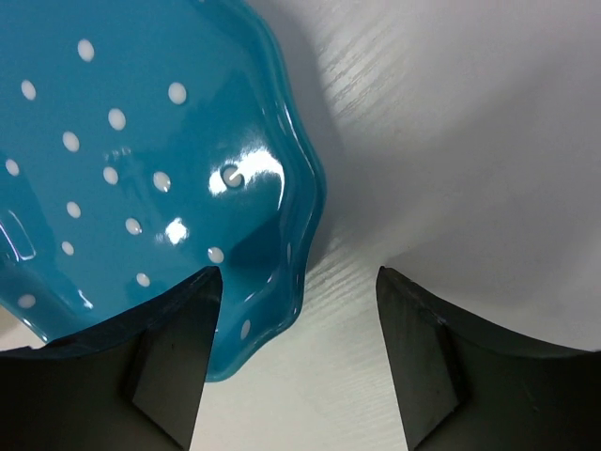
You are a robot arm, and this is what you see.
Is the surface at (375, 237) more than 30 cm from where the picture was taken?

no

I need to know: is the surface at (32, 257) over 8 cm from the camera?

yes

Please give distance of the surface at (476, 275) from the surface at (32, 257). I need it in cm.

20.9 cm

